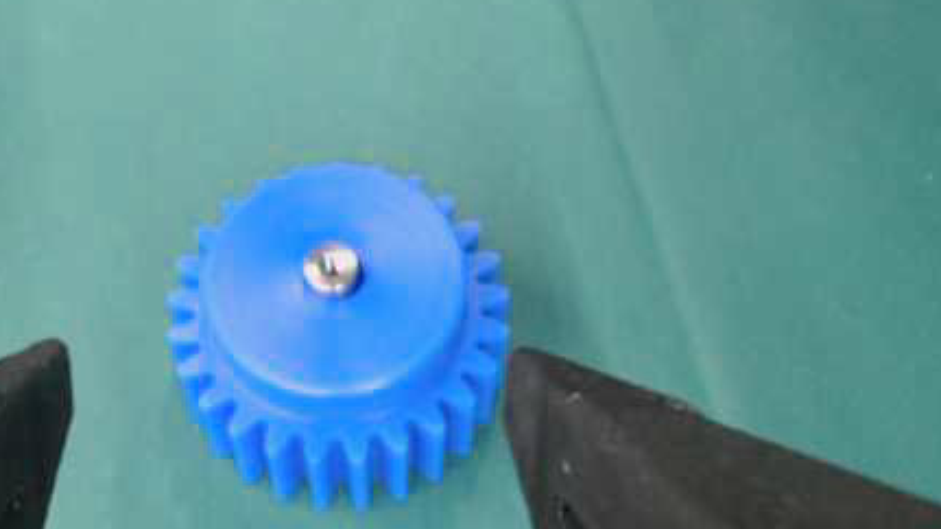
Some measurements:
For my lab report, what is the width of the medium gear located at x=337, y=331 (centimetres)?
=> 7.8 centimetres.
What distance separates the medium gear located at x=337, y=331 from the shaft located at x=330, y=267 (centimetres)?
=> 1.5 centimetres.
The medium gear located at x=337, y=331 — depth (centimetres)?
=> 30.9 centimetres.
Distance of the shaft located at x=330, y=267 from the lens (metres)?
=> 0.313 metres.
